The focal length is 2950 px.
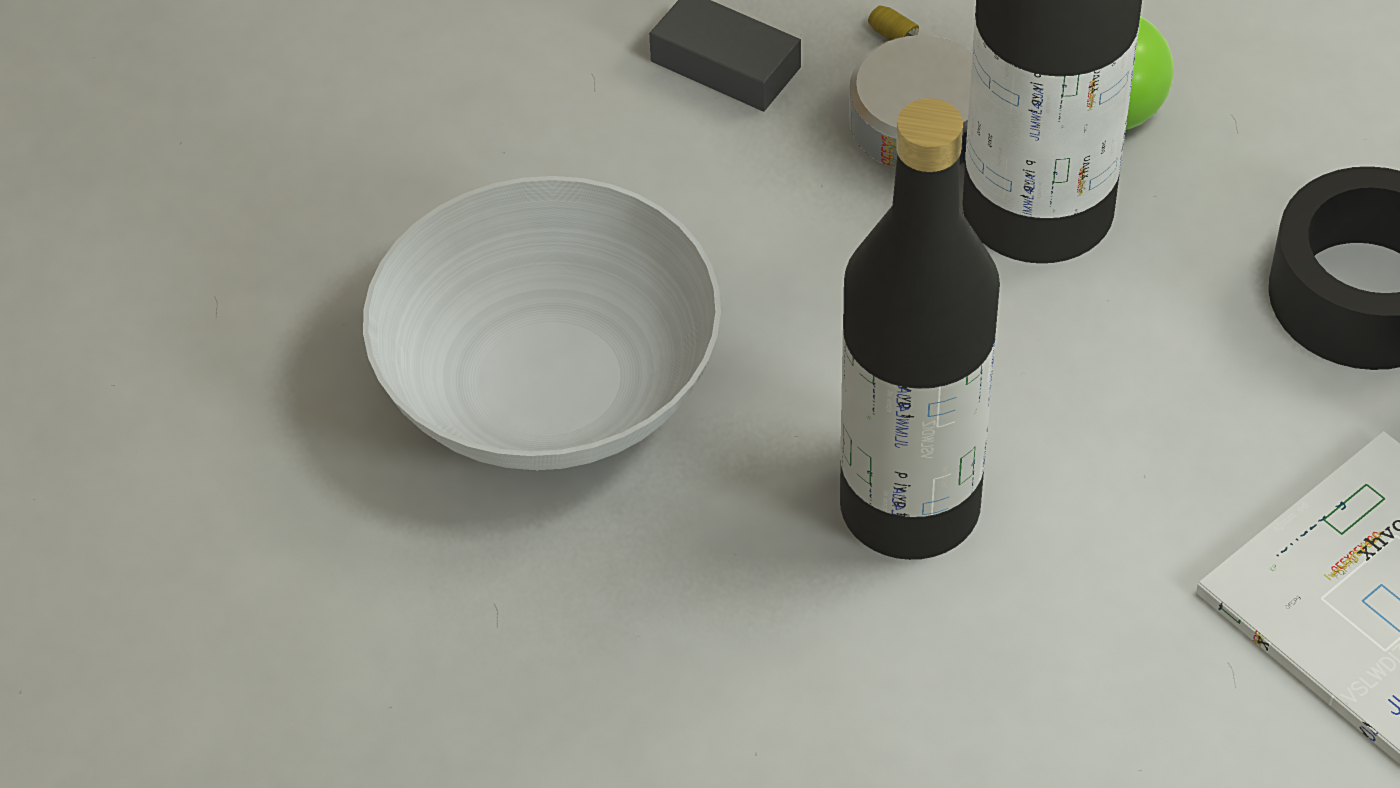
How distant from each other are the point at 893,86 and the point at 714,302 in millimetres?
213

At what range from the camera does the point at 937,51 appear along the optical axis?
5.705 ft

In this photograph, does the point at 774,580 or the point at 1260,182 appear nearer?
the point at 774,580

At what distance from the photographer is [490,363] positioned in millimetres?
1647

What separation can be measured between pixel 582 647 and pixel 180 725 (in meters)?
0.21

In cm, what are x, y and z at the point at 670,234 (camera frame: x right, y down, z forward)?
(-1.6, -8.8, 163.3)

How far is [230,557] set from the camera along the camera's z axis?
5.174 ft

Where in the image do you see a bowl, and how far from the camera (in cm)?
(542, 321), 166.3 cm

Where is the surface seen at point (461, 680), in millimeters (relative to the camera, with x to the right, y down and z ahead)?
(-123, 148, 1527)

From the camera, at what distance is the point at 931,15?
71.08 inches

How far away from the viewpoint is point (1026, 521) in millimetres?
1577

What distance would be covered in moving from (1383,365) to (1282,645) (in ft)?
0.66

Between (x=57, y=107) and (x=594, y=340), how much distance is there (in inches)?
14.92

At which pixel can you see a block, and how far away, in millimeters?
[726, 51], 1756 millimeters

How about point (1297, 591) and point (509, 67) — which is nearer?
point (1297, 591)

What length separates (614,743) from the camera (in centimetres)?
150.1

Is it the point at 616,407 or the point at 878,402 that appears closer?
the point at 878,402

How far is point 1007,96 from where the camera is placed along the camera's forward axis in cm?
158.7

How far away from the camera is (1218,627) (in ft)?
5.03
